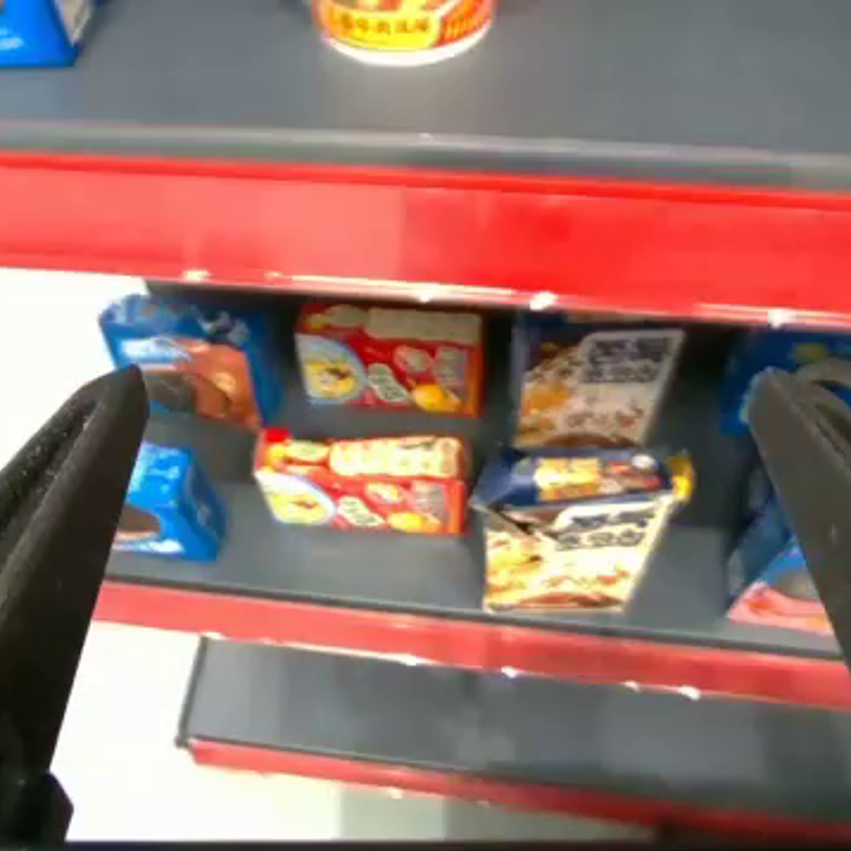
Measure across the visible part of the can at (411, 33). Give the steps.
Real span ≈ 5.3 cm
Opposite edges: (322, 33), (483, 33)
Span in the image = 483 − 322 = 161 px
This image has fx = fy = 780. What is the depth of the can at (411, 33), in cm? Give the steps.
Distance from the camera = focal length × real span ÷ span in the image = 780 × 5.3 ÷ 161 = 25.7 cm
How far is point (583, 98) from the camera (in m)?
0.236
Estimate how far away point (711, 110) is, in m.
0.229
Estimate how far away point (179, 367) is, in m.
0.603
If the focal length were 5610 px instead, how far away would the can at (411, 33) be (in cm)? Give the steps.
Distance from the camera = focal length × real span ÷ span in the image = 5610 × 5.3 ÷ 161 = 184.7 cm
